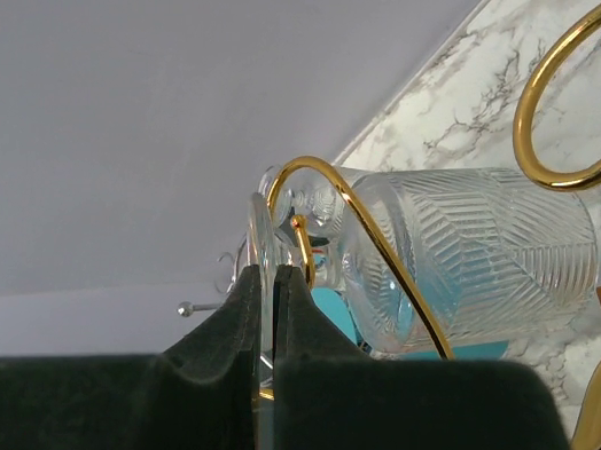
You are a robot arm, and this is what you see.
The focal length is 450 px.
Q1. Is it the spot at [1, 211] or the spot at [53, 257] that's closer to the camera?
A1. the spot at [1, 211]

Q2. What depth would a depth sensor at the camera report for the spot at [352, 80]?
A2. 579 millimeters

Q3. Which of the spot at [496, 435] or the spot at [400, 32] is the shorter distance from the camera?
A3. the spot at [496, 435]

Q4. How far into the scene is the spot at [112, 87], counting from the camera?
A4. 504 millimeters

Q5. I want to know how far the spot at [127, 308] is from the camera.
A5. 991 millimeters

